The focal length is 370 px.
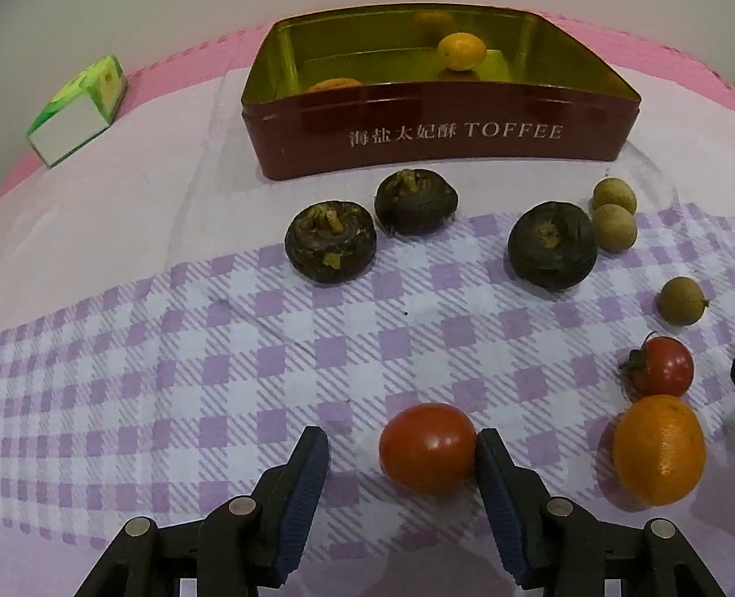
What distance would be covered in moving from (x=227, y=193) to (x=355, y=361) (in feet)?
0.423

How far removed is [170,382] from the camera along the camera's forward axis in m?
0.141

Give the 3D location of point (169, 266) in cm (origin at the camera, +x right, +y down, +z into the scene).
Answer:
(-10.5, -1.9, 17.4)

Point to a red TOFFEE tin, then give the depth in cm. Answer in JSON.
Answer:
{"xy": [446, 135], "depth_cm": 17.9}

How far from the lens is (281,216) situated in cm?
18.1

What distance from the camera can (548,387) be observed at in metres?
0.126

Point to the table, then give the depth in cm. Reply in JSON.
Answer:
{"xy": [100, 355], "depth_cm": 15.3}

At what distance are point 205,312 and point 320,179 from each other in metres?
0.093

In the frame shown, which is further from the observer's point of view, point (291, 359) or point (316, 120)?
point (316, 120)

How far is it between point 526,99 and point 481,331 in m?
0.125

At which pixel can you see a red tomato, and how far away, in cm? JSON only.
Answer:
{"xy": [428, 448], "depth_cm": 9.8}

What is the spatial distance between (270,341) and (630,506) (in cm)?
16.2

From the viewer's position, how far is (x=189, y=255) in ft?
0.576

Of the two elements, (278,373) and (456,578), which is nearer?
(456,578)

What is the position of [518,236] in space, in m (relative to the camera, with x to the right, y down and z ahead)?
(0.062, -0.027, 0.143)

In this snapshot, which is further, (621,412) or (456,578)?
(621,412)

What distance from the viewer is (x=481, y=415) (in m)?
0.124

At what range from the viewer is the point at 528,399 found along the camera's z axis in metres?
0.125

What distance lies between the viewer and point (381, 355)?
140mm

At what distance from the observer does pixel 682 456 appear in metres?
0.076
